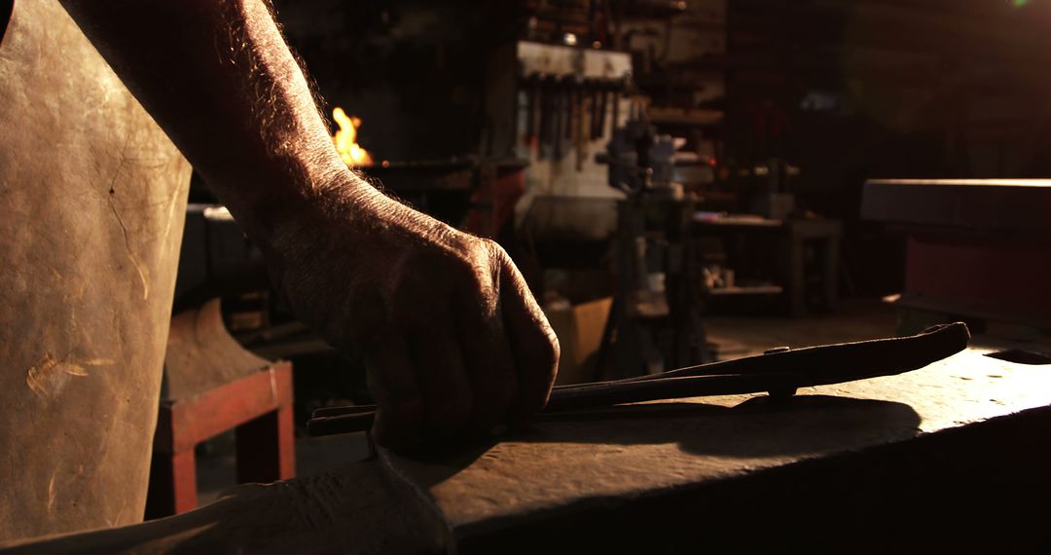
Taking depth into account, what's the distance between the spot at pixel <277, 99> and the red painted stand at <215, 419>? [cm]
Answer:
approximately 79.9 centimetres
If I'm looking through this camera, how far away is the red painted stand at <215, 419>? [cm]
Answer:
approximately 144.3 centimetres
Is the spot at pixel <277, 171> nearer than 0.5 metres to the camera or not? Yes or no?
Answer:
no
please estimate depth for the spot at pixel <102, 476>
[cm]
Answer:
approximately 85.3 centimetres
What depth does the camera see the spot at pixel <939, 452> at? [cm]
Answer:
approximately 75.0 centimetres
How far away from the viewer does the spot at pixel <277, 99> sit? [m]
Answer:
approximately 0.756 metres
